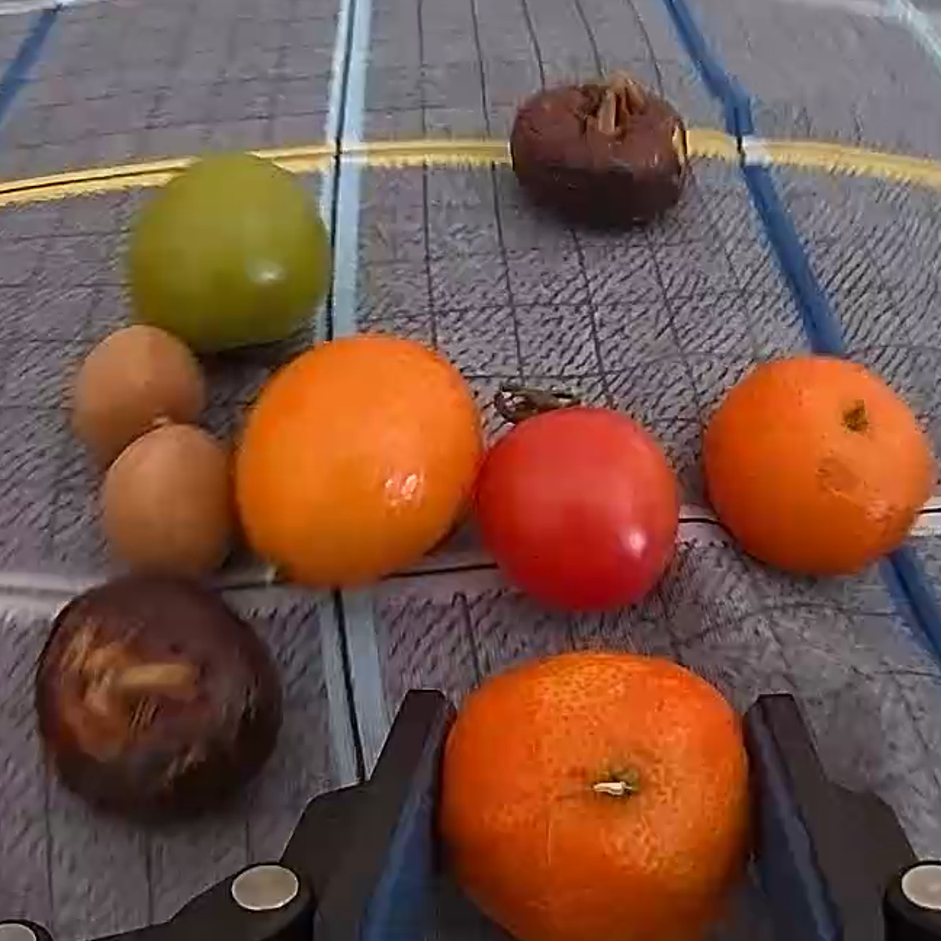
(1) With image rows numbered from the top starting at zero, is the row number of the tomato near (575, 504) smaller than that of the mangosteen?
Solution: yes
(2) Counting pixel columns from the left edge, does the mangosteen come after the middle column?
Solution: no
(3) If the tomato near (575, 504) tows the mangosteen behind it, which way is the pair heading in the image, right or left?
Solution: right
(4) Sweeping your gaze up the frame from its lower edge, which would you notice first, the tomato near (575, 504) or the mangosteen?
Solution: the mangosteen
